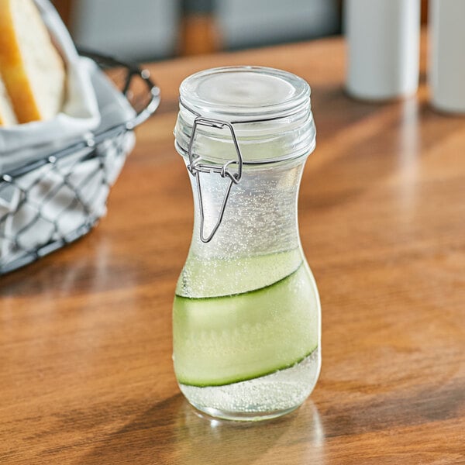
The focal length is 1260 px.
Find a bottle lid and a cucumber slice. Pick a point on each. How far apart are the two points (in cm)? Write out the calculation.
Bottle lid: pixel (246, 115), depth ~ 53.7 cm
Cucumber slice: pixel (246, 332), depth ~ 57.4 cm
Difference across the image ~ 9.5 cm
Depth difference = 57.4 - 53.7 = 3.7 cm
Total distance = sqrt(difference across the image**2 + depth difference**2) = sqrt(9.5**2 + 3.7**2) = 10.2 cm
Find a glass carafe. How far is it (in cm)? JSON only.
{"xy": [244, 246], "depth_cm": 56.9}
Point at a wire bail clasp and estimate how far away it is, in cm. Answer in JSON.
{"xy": [212, 168], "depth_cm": 55.0}
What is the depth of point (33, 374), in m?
0.653
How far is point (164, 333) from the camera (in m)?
0.687
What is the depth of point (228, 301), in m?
0.572
